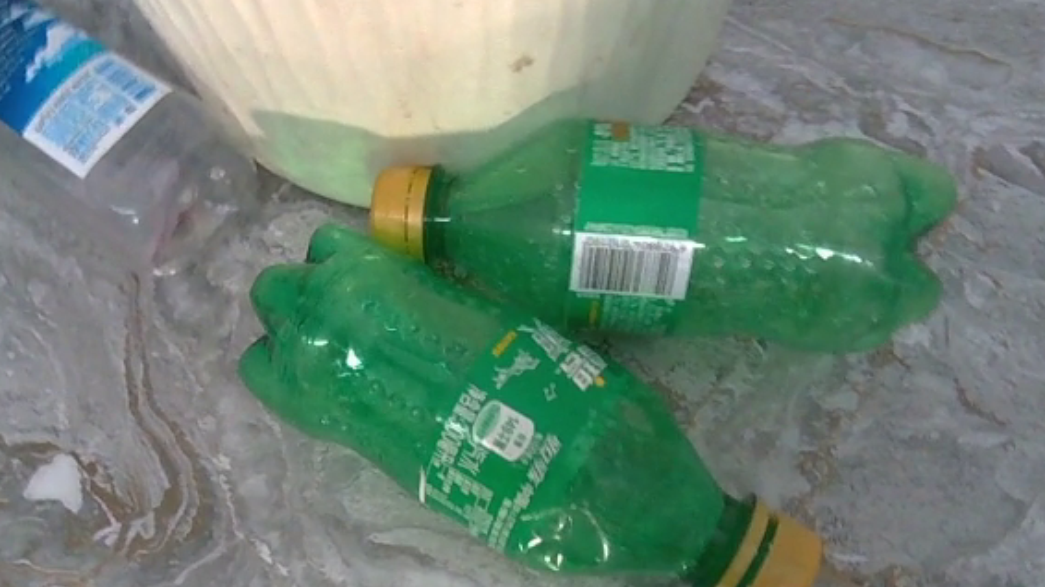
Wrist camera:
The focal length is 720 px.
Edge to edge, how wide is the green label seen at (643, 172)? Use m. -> ~0.032 m.
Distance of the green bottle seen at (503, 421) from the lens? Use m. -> ~0.171 m.
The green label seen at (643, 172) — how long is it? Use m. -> ~0.055 m.
